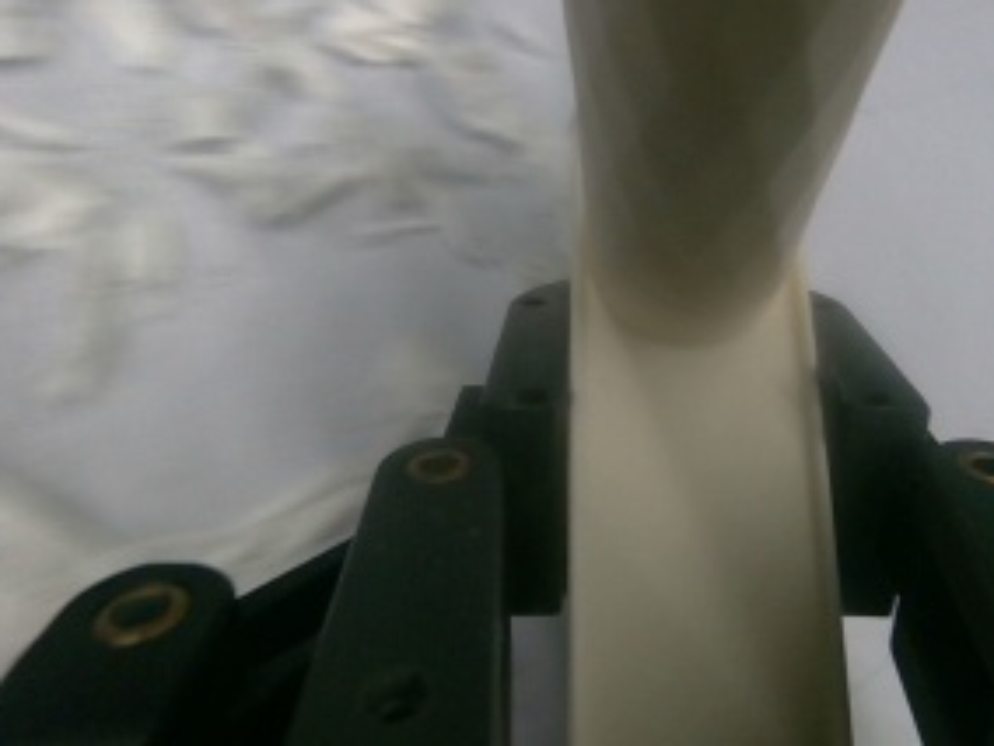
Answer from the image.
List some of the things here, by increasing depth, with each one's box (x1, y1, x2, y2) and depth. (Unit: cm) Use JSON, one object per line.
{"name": "white plastic piece", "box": [567, 270, 850, 746], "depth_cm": 9.1}
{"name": "white plastic piece", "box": [315, 4, 427, 67], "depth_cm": 16.7}
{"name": "white plastic piece", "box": [430, 46, 525, 147], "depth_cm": 17.3}

